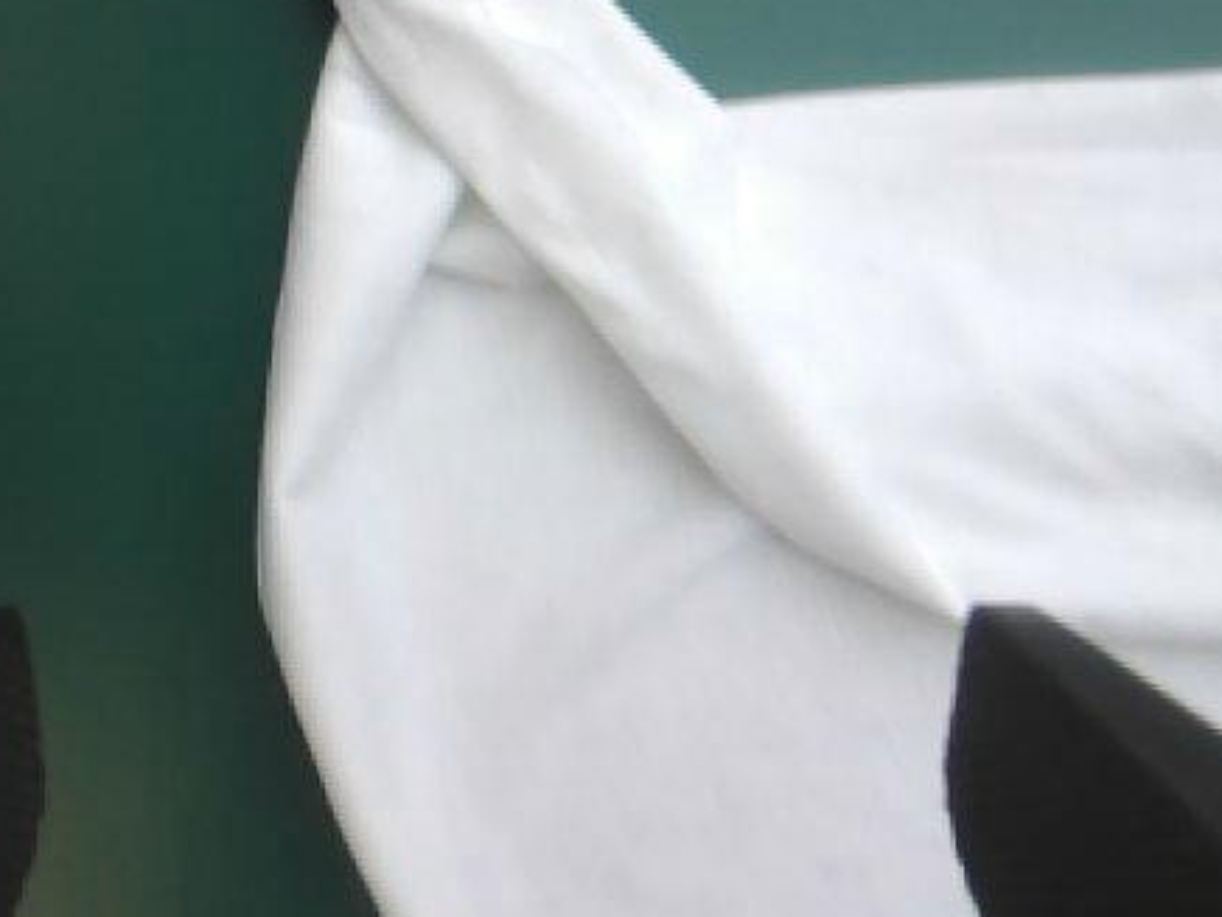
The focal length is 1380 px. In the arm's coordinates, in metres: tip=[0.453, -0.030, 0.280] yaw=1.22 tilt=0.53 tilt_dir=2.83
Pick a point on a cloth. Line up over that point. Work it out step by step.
Cloth: pixel (783, 573)
Where the gripper would land: (523, 619)
Error right in the picture ≈ 0.060 m
Error up in the picture ≈ 0.008 m
Picture right, in the arm's axes = (cos(yaw), sin(yaw)) = (cos(1.22), sin(1.22)) = (0.344, 0.939)
Picture up, in the arm's axes = (-sin(yaw), cos(yaw)) = (-0.939, 0.344)
Move = error right × picture right + error up × picture up = 0.060 × (0.344, 0.939) + 0.008 × (-0.939, 0.344) = (0.013, 0.059) m
Target = tip + move = (0.453, -0.030) + (0.013, 0.059) = (0.466, 0.029) m
Length of the move = √(0.013² + 0.059²) = 0.060 m
Lined up before the move (within 0.02 m)? 0.060 ≥ 0.02, so no
